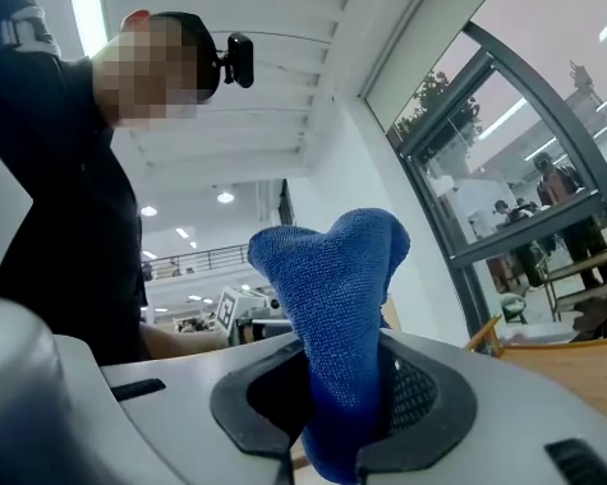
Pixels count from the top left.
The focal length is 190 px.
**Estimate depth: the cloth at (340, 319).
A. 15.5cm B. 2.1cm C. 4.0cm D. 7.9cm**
D

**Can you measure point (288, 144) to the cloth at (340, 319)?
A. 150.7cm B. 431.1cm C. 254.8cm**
C

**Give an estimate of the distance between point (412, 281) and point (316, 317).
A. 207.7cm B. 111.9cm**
B

